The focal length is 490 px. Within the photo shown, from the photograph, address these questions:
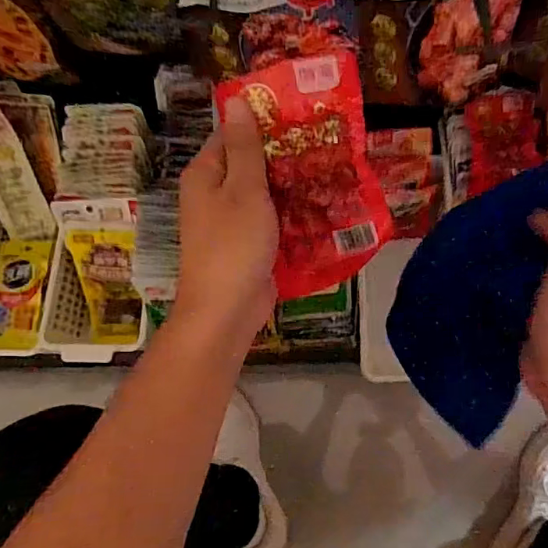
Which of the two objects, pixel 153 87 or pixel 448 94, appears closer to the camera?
pixel 448 94

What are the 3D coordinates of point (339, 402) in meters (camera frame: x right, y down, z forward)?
(0.107, 0.203, 0.752)

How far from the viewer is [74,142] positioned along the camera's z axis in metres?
0.66

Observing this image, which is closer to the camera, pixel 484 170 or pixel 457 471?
pixel 484 170

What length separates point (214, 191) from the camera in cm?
28.1

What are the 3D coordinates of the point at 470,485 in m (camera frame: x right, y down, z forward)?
(0.291, 0.314, 0.669)

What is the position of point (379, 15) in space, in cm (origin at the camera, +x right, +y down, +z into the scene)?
(10.8, -25.8, 48.8)

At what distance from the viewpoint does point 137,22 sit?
58.7 cm

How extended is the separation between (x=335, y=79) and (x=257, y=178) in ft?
0.25

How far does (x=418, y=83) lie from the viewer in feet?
1.73

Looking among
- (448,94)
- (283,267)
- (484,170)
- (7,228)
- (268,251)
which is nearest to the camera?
(268,251)

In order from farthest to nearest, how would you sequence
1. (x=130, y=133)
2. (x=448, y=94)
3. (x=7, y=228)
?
(x=7, y=228) > (x=130, y=133) > (x=448, y=94)

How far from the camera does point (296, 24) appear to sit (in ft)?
1.61

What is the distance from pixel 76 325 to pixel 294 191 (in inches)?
18.71

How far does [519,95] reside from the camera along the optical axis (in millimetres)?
572

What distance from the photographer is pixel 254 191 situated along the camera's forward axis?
0.28m

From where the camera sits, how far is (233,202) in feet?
0.91

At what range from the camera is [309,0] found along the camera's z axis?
0.47 m

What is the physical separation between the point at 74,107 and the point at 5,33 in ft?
0.34

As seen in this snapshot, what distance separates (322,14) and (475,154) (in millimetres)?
252

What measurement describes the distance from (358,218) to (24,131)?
1.817ft

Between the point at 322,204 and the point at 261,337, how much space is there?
0.32 m

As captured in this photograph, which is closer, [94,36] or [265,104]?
[265,104]
